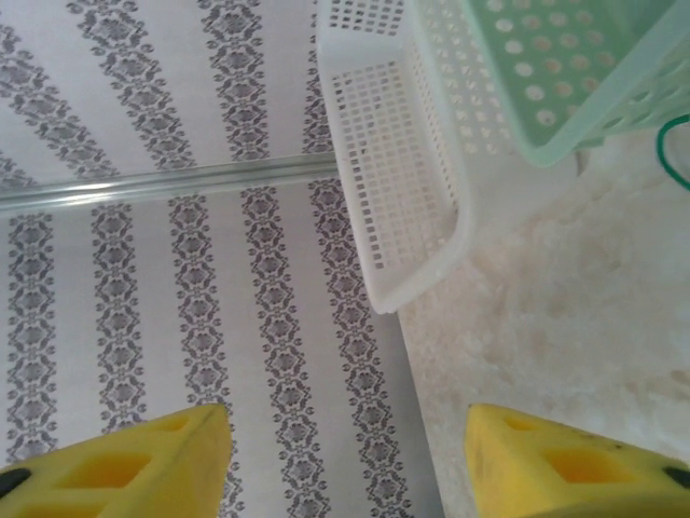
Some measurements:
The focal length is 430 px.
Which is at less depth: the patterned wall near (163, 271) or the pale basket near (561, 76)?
pale basket
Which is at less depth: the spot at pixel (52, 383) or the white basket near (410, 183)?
white basket near (410, 183)
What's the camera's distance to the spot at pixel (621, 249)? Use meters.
0.251
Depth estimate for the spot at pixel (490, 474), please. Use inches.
3.1
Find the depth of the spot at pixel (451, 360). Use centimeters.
53.1
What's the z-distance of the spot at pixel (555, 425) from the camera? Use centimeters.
7.8
